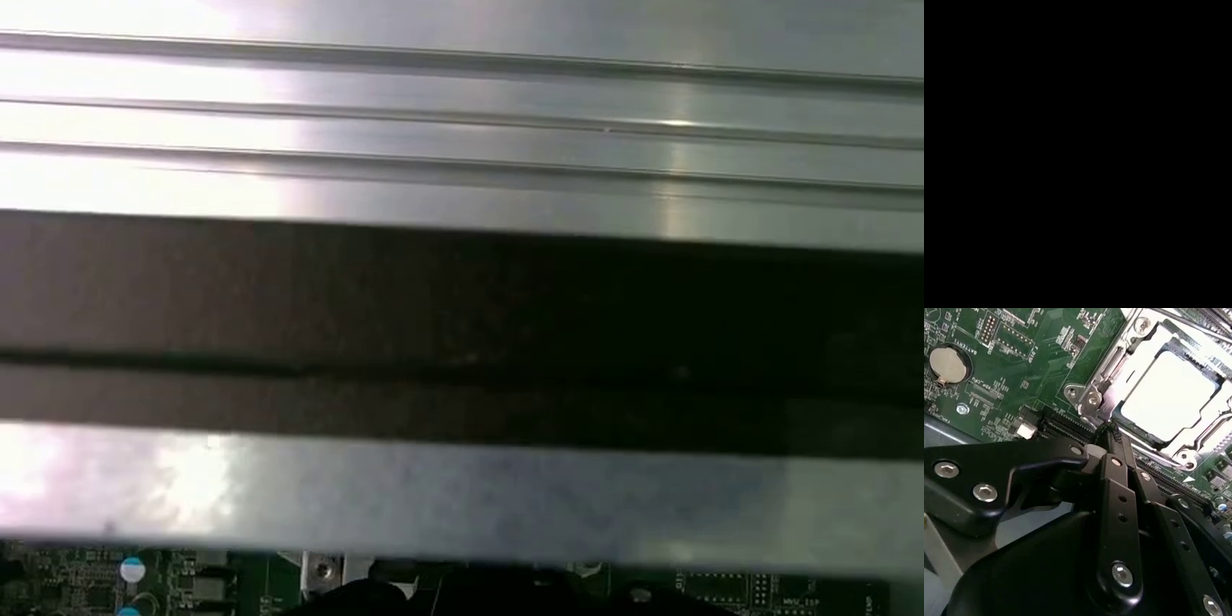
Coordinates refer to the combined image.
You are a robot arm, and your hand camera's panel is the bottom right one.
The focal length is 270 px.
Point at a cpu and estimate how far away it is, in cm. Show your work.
Pixel: (1169, 392)
Opposite edges: (1146, 431), (1193, 366)
Span in pixels = √((1193 − 1146)² + (431 − 366)²) = 80 px
Actual span ≈ 4.5 cm
Distance = focal length × actual span ÷ span in pixels = 270 × 4.5 ÷ 80 = 15.2 cm
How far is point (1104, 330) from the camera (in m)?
0.142
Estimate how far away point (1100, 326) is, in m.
0.141
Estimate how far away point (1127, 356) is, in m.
0.144
